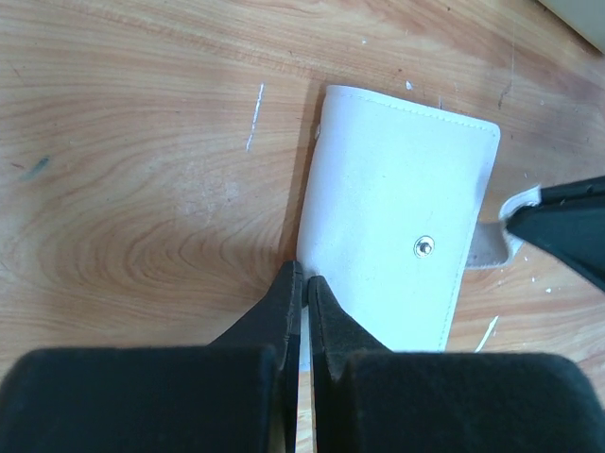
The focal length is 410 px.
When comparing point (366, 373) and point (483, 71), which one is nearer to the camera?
point (366, 373)

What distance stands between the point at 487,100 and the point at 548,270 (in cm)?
13.9

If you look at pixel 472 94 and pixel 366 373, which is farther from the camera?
pixel 472 94

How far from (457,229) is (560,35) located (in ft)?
0.454

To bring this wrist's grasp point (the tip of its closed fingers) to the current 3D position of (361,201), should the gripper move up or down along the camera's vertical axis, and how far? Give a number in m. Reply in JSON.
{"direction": "up", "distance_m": 0.029}

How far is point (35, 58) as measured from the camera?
101mm

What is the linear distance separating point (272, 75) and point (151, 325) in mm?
91

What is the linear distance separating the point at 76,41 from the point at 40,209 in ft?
0.147

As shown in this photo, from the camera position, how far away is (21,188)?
0.106 meters

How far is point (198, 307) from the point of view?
0.458ft

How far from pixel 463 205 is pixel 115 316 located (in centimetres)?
13.5

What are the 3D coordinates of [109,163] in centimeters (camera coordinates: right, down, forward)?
(-5.4, -1.8, 11.5)

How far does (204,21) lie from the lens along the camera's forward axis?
4.74 inches

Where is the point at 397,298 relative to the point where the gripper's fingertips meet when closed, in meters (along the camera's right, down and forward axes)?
(0.036, 0.009, 0.014)

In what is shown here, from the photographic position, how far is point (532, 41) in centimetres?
20.5

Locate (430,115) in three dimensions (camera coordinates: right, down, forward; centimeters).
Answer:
(4.8, -4.2, 15.2)

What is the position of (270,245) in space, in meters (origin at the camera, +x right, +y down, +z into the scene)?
(-0.012, 0.007, 0.150)

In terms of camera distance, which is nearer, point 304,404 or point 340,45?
point 304,404

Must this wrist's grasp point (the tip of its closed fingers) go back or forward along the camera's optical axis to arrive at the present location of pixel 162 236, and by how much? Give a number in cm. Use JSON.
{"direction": "back", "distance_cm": 2.2}

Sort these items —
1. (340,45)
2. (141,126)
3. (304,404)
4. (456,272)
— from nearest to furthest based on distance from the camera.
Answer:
(304,404) → (141,126) → (340,45) → (456,272)

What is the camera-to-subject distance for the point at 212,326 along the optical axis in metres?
0.144

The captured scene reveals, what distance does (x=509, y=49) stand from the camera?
196 millimetres

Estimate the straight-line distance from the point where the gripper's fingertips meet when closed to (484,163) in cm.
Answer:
8.8

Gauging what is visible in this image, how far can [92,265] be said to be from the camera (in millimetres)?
119

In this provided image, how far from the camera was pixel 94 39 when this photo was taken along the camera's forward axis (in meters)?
0.107

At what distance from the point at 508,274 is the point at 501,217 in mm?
95

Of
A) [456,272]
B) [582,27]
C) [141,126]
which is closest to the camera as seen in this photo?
[141,126]
